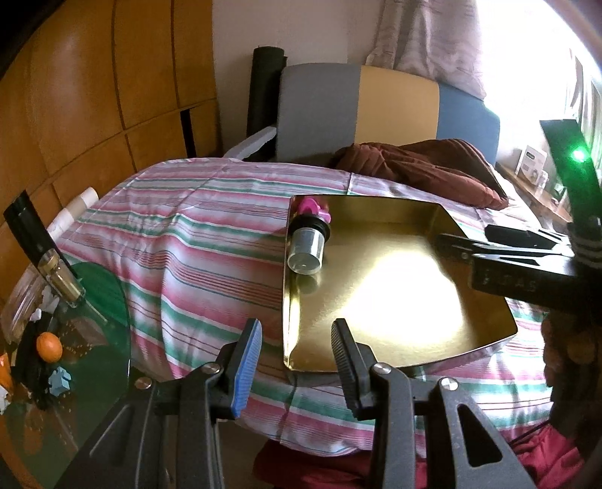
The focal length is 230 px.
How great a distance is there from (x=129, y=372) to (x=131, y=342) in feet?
0.13

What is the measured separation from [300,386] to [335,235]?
243 millimetres

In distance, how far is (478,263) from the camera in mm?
97

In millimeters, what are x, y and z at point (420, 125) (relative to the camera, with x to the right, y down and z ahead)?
(562, -620, 795)

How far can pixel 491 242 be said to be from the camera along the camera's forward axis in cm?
17.0

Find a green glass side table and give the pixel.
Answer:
(57, 331)

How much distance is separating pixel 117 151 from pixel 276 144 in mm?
748

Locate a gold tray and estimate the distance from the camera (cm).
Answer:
(395, 293), 28.8 cm

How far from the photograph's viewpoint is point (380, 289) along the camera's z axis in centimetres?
29.4

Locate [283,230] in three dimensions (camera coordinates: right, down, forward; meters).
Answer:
(-0.020, -0.055, 0.383)

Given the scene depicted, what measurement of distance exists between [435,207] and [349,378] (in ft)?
1.28

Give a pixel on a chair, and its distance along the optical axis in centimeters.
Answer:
[376, 113], 82.9 centimeters

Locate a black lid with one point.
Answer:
(320, 224)

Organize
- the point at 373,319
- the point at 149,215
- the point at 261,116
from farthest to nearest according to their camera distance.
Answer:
the point at 261,116 → the point at 149,215 → the point at 373,319

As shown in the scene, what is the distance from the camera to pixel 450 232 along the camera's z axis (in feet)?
1.08

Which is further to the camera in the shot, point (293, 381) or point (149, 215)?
point (149, 215)

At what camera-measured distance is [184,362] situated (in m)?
0.22

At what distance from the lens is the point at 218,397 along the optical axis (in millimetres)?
63

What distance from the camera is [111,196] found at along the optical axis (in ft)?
1.76

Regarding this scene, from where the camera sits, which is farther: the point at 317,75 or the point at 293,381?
the point at 317,75

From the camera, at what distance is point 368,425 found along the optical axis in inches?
6.97
